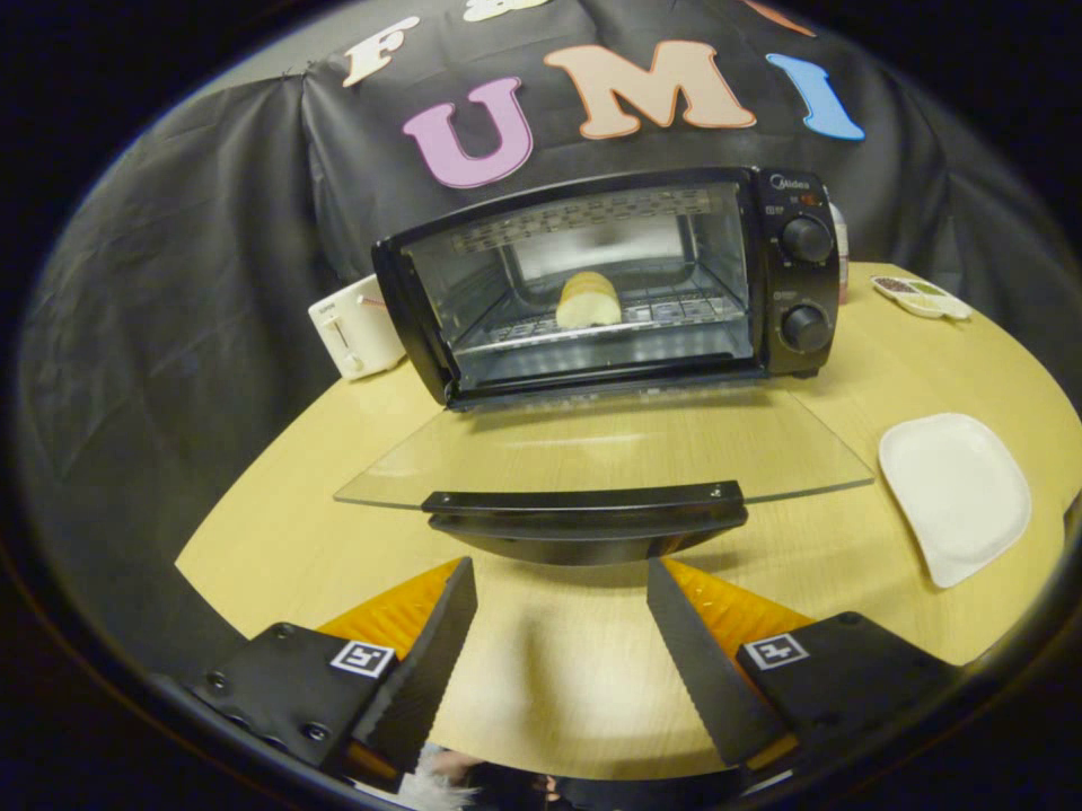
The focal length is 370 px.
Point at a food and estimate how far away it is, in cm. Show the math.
Position in the image: (588, 300)
Endpoints: (557, 303), (617, 295)
Size in the image = sqrt((617 - 557)**2 + (303 - 295)**2) = 61 px
Actual size ~ 4.7 cm
Distance from the camera = focal length * actual size / size in the image = 370 * 4.7 / 61 = 28.5 cm
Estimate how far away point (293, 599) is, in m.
0.204
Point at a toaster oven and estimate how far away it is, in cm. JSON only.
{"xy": [795, 282], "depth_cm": 21.6}
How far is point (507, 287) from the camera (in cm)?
44.3
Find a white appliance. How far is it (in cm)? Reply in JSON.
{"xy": [354, 325], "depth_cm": 49.7}
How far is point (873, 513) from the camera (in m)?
0.166
